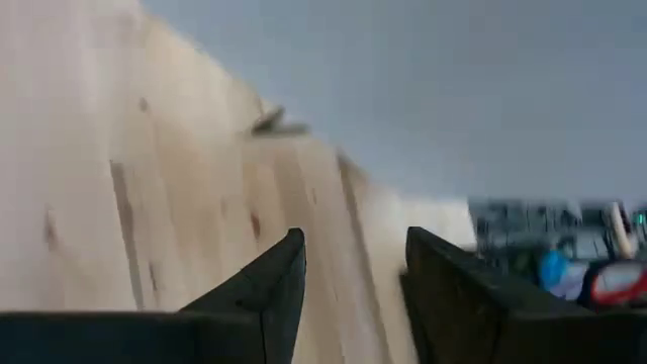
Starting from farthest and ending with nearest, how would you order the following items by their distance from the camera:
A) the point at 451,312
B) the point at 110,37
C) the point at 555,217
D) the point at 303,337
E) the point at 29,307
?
1. the point at 555,217
2. the point at 303,337
3. the point at 110,37
4. the point at 29,307
5. the point at 451,312

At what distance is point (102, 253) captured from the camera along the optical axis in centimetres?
28.6

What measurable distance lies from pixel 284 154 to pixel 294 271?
1.173ft

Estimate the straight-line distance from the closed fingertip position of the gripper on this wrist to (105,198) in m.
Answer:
0.28

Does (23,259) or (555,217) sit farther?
(555,217)

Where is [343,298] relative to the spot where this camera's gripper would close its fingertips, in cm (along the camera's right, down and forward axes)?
(1.4, 13.9, 33.7)

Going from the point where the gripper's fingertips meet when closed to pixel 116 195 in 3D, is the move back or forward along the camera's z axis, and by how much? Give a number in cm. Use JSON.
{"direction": "forward", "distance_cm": 19.1}

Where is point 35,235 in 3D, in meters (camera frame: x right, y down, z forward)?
(-0.233, 0.041, 0.260)

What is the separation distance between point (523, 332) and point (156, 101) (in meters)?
0.37

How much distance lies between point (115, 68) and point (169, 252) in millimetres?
189

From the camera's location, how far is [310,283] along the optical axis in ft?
1.37

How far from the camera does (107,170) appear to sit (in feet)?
0.98

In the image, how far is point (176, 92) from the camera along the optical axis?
35.3cm

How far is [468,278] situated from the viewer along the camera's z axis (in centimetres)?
6.9

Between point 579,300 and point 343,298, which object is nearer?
point 579,300

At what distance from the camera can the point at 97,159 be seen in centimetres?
29.6

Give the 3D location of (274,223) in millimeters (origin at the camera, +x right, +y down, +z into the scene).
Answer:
(-62, 49, 400)

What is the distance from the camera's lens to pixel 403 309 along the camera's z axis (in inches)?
11.82

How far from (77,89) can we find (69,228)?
0.13 m

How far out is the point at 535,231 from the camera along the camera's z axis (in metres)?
2.35

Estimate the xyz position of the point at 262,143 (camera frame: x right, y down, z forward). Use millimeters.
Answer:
(-79, -51, 409)

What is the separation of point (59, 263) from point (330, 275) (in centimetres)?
29.0

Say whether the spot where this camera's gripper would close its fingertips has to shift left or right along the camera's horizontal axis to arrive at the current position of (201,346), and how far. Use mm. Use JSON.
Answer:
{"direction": "left", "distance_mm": 24}

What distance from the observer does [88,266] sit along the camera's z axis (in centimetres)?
27.8

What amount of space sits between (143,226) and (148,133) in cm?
9.3

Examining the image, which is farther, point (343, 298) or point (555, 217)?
point (555, 217)

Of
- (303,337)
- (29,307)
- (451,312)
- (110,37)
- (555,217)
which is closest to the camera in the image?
(451,312)
